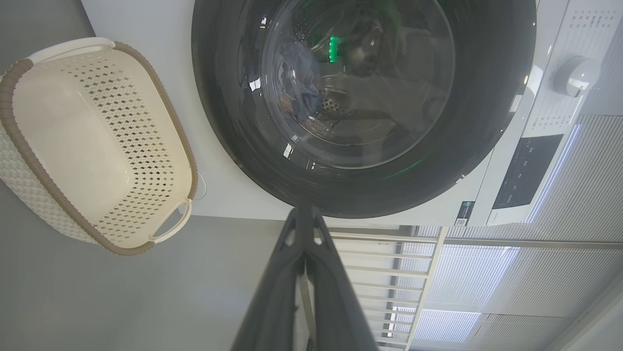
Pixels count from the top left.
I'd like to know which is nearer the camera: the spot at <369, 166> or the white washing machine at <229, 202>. spot at <369, 166>
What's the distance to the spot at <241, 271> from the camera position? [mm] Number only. 918
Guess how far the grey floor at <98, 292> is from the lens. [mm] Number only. 398
